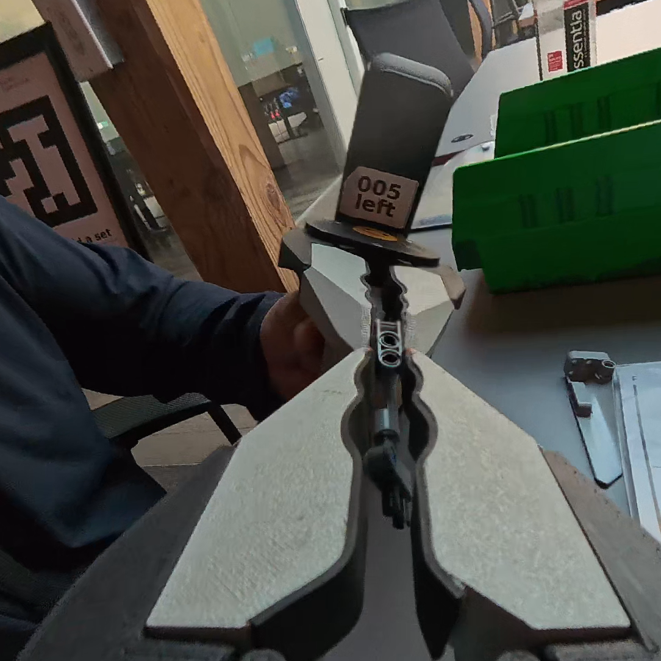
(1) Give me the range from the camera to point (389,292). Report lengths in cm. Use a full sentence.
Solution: The depth of point (389,292) is 21.7 cm.
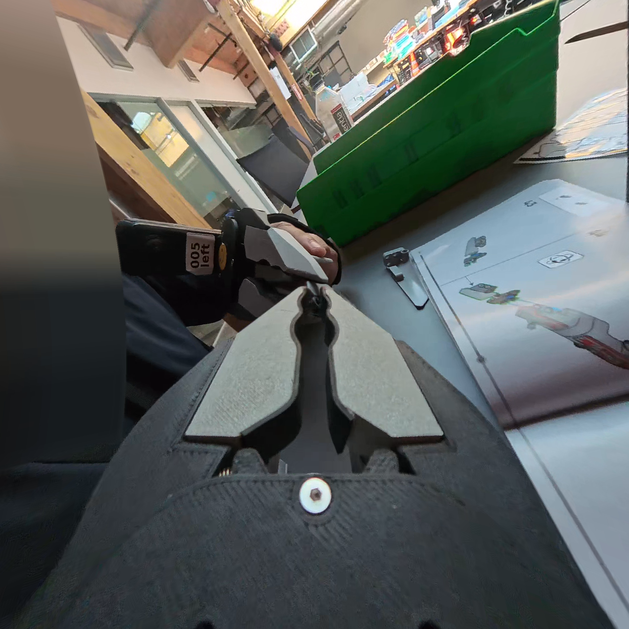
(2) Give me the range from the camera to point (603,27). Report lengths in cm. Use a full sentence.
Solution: The depth of point (603,27) is 37.8 cm.
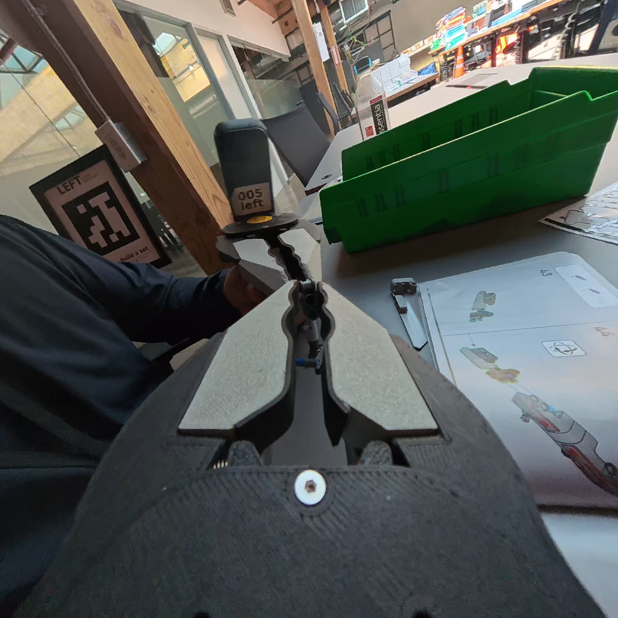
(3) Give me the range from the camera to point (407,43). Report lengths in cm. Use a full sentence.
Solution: The depth of point (407,43) is 489.3 cm.
